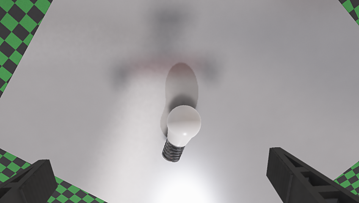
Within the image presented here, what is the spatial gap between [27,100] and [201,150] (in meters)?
0.156

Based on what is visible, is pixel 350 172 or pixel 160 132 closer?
pixel 160 132

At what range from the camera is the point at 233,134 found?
0.187 metres

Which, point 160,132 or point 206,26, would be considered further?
point 160,132

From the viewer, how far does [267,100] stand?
0.579ft

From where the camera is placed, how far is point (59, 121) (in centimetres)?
17.5

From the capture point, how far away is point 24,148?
0.183m

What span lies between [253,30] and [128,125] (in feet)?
0.421

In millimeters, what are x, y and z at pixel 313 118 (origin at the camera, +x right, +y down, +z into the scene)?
(122, 16, 185)

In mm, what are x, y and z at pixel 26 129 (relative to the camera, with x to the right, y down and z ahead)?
(-133, 24, 176)

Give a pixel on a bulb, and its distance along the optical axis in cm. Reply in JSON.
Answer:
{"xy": [180, 131], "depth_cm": 15.2}

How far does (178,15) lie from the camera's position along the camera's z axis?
0.485 ft

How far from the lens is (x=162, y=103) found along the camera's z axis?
0.173m

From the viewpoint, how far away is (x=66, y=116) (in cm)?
17.3

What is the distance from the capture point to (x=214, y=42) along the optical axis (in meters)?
0.156

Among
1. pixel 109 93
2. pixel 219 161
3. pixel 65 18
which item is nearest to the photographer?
pixel 65 18

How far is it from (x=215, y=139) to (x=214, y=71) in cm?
6.4

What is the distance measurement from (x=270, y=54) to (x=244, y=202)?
15.8 cm
